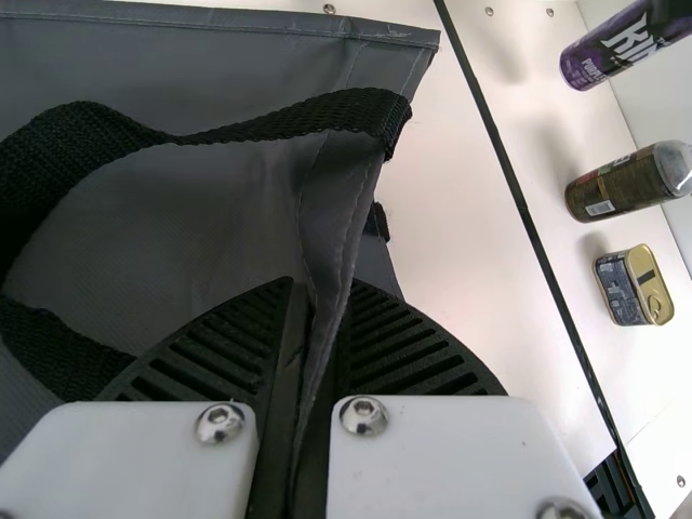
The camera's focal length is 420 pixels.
The z-distance from the camera to point [505, 283] is 48.7 centimeters.
Point [458, 154] lies at roughly 49.9 centimeters from the camera.
Along the camera's viewing axis, point [576, 121] is 62.2 centimeters out.
